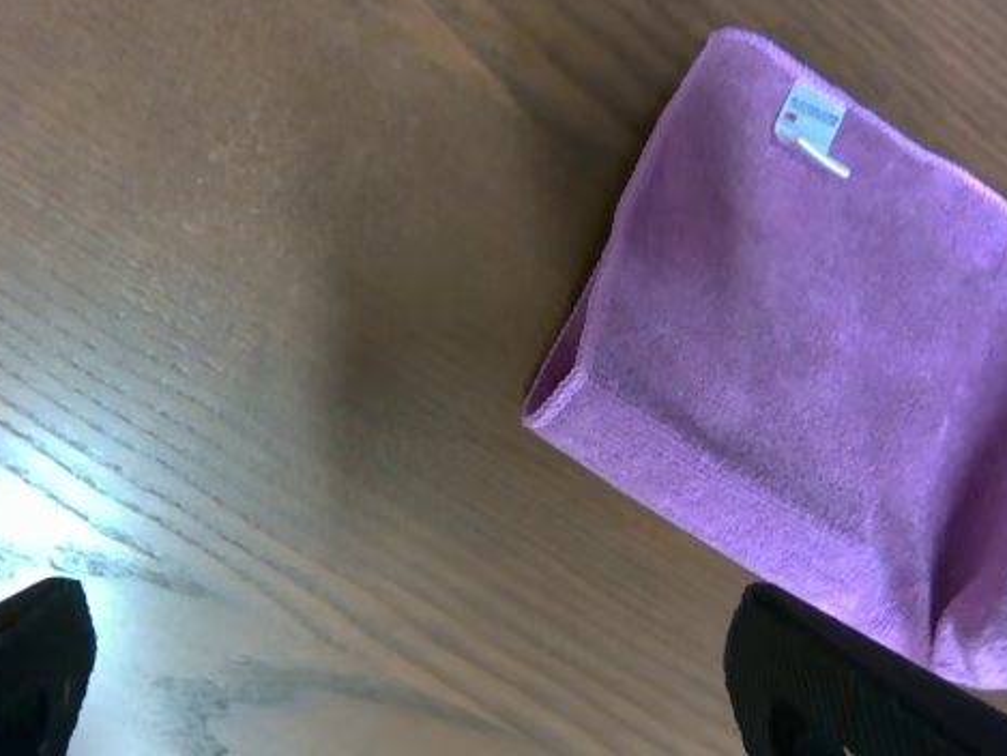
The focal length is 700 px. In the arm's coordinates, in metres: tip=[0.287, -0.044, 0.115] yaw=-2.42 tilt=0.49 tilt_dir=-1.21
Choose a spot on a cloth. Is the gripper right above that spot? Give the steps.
Cloth: pixel (810, 379)
Where the gripper would land: (324, 479)
Error right in the image ≈ 0.158 m
Error up in the image ≈ 0.033 m
Image right, in the arm's axes = (cos(yaw), sin(yaw)) = (cos(-2.42), sin(-2.42)) = (-0.751, -0.661)
Image up, in the arm's axes = (-sin(yaw), cos(yaw)) = (0.661, -0.751)
Move = error right × image right + error up × image up = 0.158 × (-0.751, -0.661) + 0.033 × (0.661, -0.751) = (-0.097, -0.129) m
Target = tip + move = (0.287, -0.044) + (-0.097, -0.129) = (0.190, -0.173) m
Length of the move = √((-0.097)² + (-0.129)²) = 0.161 m
Lined up (within 0.02 m)? 0.161 ≥ 0.02, so no
